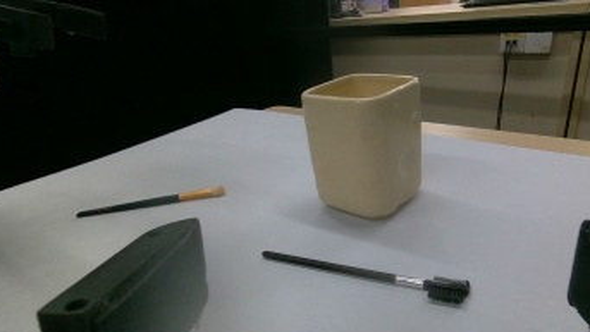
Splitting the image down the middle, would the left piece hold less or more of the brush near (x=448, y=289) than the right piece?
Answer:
less
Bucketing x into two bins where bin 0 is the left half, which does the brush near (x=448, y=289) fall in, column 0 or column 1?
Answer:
column 1
